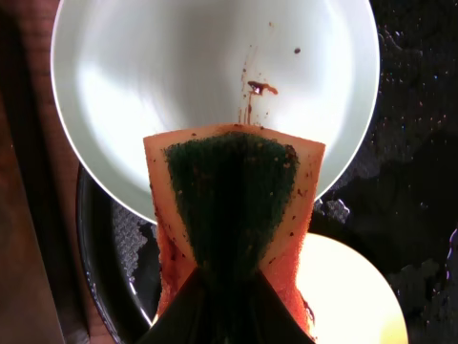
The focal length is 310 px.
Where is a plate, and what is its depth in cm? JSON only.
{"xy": [159, 61], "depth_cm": 18.3}
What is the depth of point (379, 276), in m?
0.22
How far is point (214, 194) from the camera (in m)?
0.08
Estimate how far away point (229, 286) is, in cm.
7.7
